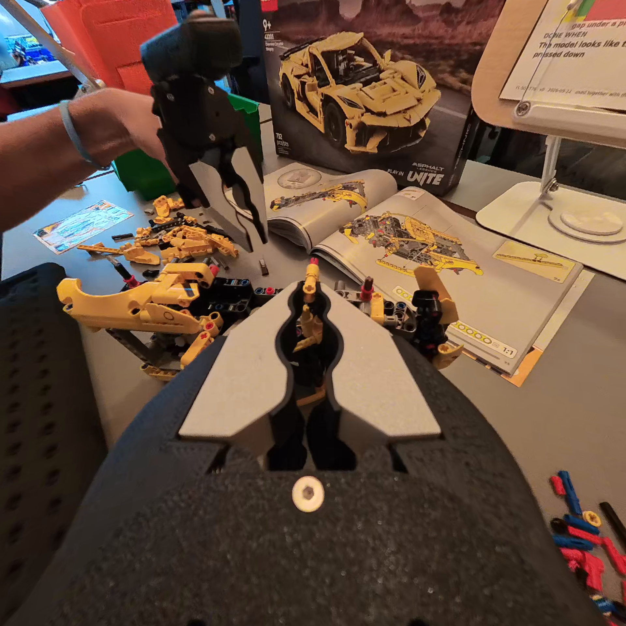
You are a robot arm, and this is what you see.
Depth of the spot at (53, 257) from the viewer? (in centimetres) It's about 41.3 centimetres away.
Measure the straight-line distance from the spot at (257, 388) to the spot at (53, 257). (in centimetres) My estimate is 52.8 centimetres.
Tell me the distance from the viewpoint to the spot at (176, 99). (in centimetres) Roughly 24.0 centimetres from the viewpoint.
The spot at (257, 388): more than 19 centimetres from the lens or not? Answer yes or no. no
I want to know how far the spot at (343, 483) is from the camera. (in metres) Roughly 0.051 metres from the viewpoint.
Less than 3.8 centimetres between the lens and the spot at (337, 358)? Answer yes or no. no
